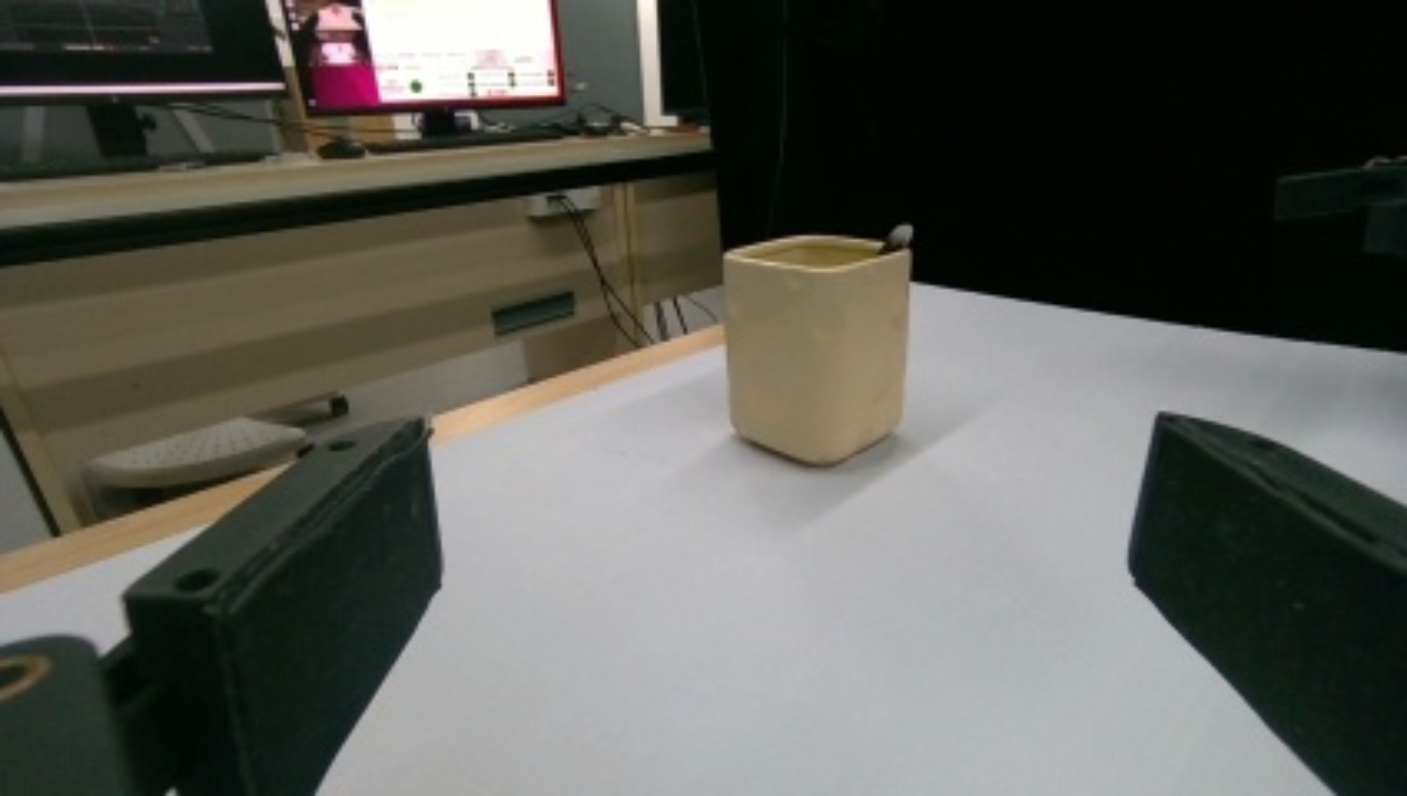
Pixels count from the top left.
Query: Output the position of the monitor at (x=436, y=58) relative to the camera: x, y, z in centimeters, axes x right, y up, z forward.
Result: (-61.7, 78.2, 164.7)
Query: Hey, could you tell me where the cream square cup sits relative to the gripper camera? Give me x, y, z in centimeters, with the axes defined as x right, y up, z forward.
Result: (5.3, 5.3, 34.7)
